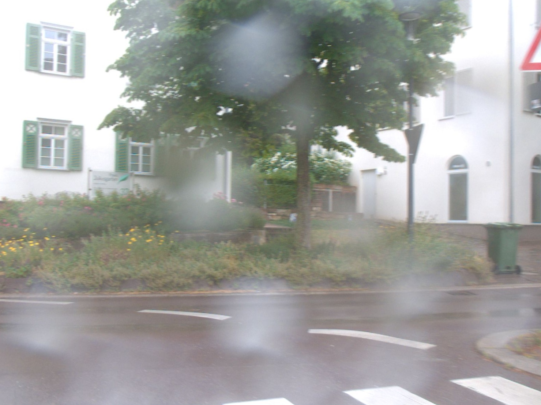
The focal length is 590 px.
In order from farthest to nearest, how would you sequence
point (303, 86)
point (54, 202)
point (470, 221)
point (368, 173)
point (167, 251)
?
point (368, 173)
point (470, 221)
point (54, 202)
point (303, 86)
point (167, 251)

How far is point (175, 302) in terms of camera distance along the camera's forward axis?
10.1 meters

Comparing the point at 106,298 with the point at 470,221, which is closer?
the point at 106,298

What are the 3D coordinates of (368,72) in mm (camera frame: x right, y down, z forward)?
(1802, -2281, 10853)

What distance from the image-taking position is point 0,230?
558 inches

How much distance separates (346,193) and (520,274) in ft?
50.6

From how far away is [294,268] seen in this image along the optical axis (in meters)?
11.4

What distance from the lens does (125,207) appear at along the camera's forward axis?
1543cm

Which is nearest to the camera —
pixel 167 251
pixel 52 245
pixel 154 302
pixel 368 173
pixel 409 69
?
pixel 154 302

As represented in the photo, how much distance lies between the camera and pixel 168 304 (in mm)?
9955

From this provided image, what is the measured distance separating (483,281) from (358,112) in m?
4.13

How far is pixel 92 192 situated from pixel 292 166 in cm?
991

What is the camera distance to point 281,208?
23.2 m

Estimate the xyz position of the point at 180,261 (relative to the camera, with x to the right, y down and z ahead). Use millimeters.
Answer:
(-1777, 1119, 11696)

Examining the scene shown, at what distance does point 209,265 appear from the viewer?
11389 mm

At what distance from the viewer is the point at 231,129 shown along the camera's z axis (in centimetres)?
1338

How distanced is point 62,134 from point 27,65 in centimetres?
209

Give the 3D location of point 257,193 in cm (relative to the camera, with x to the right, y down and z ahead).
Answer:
(-52, -34, 2284)

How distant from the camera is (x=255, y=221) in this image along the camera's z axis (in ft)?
57.7

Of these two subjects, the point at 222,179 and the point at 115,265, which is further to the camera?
the point at 222,179

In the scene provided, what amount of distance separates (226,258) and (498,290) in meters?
5.08

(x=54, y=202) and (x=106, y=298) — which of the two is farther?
(x=54, y=202)

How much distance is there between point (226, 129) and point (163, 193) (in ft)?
24.7
